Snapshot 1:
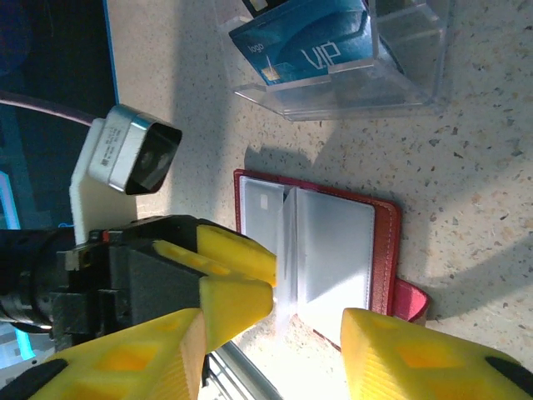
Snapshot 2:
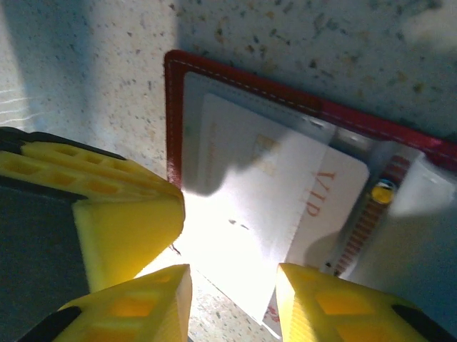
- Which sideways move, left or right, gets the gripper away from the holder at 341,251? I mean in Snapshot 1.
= left
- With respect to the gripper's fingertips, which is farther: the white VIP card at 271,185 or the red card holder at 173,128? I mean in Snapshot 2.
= red card holder
